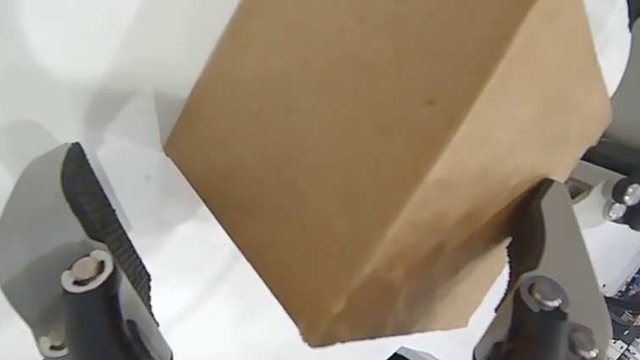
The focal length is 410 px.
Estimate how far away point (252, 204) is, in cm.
10.0
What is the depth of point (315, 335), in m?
0.084
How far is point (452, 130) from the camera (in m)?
0.077
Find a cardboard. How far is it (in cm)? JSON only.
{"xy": [387, 88], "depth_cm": 8.6}
